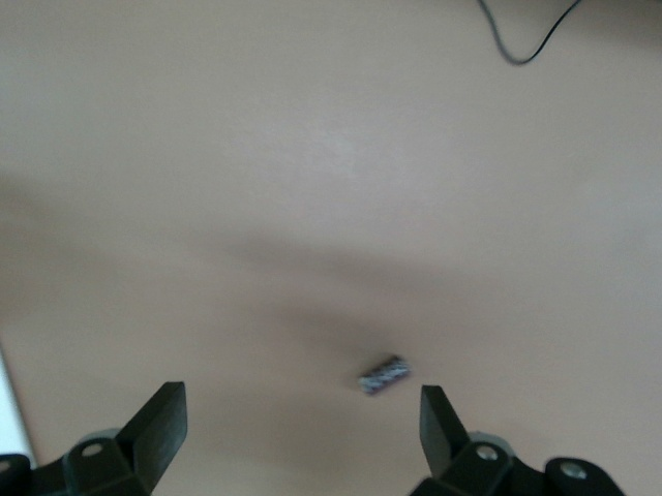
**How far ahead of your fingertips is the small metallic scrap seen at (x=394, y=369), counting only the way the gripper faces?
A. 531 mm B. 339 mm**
B

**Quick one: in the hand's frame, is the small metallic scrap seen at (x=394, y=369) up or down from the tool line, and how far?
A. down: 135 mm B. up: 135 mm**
A

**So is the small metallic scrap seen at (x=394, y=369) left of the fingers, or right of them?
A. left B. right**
B

